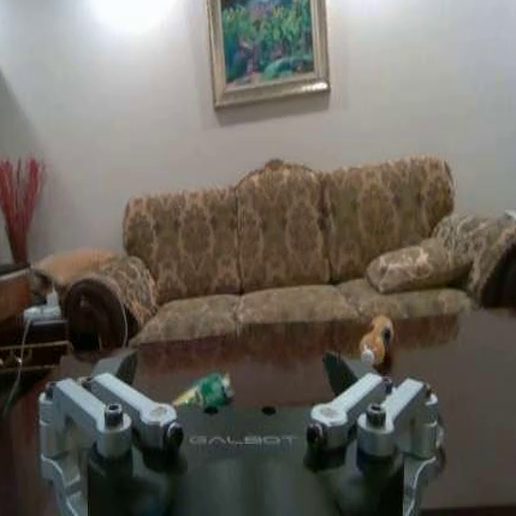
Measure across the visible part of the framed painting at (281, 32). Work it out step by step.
True size ≈ 78.5 cm
Edges: (210, 38), (326, 29)
Size in pixels = √((326 - 210)² + (38 - 29)²) = 116 px
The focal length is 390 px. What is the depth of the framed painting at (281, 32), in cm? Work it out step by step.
Depth = focal length · true size / size in pixels = 390 · 78.5 / 116 = 263.9 cm
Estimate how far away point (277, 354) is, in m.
1.210
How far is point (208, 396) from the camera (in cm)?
93.7
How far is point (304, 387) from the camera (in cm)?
97.6
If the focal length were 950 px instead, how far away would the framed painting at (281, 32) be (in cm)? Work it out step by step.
Depth = focal length · true size / size in pixels = 950 · 78.5 / 116 = 642.9 cm
